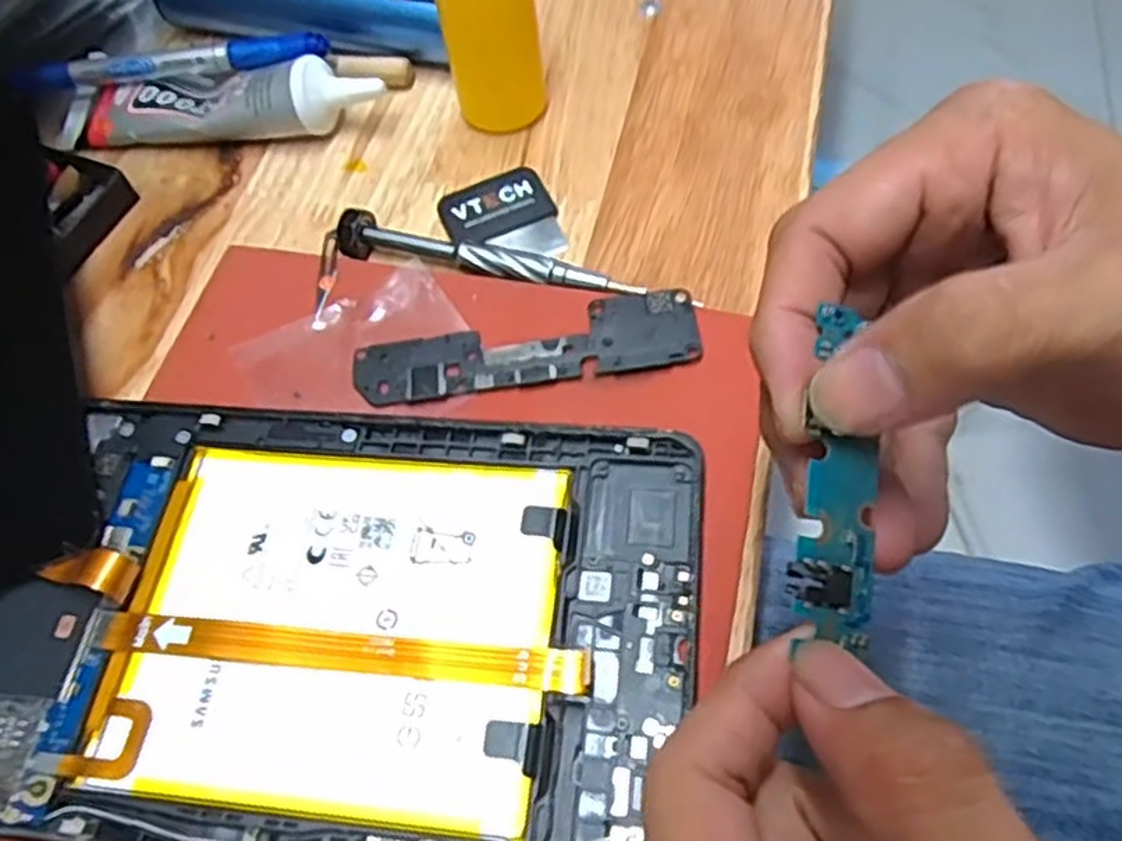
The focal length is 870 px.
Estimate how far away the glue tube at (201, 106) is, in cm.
34.7
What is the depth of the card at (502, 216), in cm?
31.6
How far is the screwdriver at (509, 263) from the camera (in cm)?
29.6
